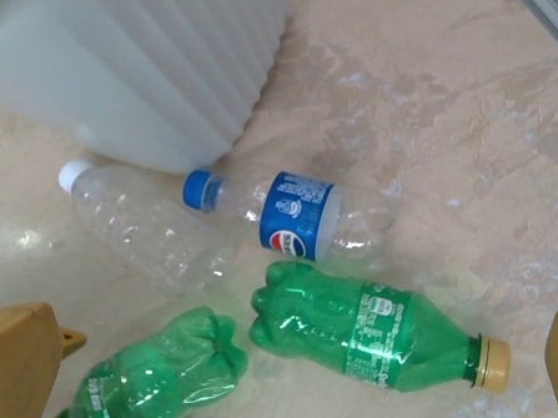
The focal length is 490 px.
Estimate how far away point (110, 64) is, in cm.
24.4
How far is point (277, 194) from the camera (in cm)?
33.9
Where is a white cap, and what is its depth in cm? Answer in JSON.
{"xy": [73, 169], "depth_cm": 40.6}
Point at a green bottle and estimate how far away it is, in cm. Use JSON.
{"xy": [381, 335], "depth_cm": 28.8}
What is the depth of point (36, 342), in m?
0.087
